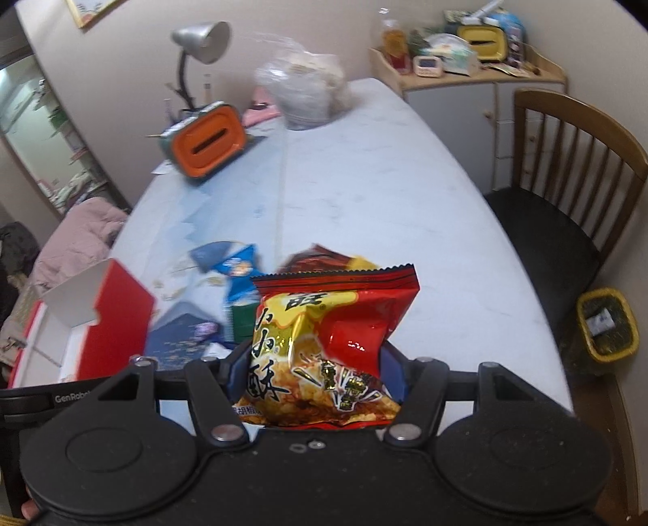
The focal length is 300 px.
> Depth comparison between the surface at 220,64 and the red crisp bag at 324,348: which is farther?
the surface at 220,64
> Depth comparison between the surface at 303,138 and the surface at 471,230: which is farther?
the surface at 303,138
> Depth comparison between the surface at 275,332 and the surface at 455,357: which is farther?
the surface at 455,357
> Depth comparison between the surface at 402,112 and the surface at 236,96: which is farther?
the surface at 236,96
